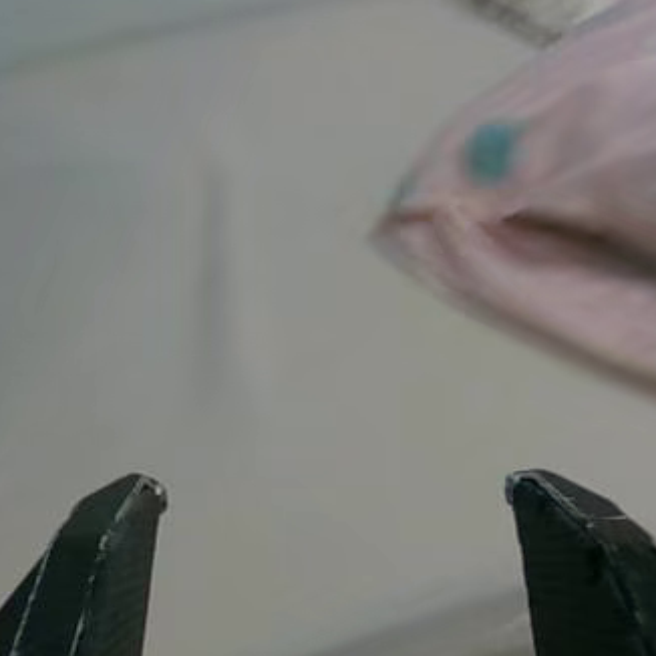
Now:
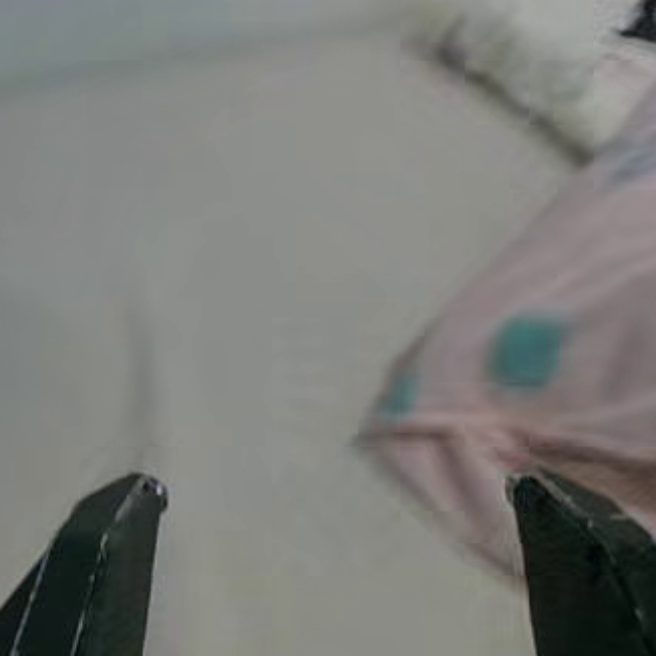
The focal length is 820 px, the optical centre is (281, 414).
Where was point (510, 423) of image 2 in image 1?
[480, 202]
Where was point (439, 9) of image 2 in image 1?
out of view
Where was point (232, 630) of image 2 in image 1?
[271, 346]
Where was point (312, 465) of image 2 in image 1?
[338, 252]
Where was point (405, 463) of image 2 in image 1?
[405, 242]
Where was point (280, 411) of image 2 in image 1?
[318, 222]
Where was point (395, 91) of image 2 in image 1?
[434, 23]
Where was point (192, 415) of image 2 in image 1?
[251, 226]
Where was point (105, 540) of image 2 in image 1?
on the gripper
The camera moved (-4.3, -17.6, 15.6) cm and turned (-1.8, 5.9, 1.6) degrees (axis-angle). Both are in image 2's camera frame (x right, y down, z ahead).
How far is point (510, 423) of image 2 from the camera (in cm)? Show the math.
Same point in image 1: (480, 202)
Lens distortion: small
Without the rotation = (480, 202) rotated by (1.8, -5.9, -1.6) degrees = (388, 174)
Shift in y = 174 - 423 = -249 px
Pixels from centre = 174 - 414 = -240 px
Depth = (focal length * move down - pixels from centre * move ahead) / shift = (820 * (-17.6) - (-240) * 15.6) / (-249) = (-14432 - (-3744)) / (-249) = -10688 / (-249) = 42.9 cm
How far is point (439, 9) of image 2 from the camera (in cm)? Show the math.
Same point in image 1: out of view, so can't triangulate
Depth: about 82.8 cm
